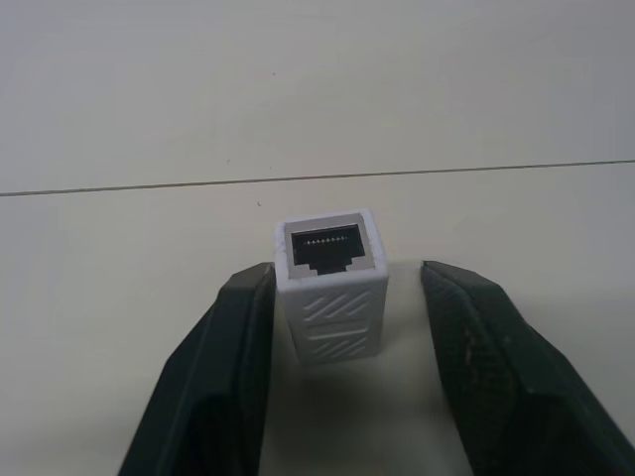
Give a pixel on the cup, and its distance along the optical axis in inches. I can't spot any cup.
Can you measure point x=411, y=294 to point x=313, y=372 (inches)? roughly 1.2 inches
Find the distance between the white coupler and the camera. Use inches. roughly 3.0 inches
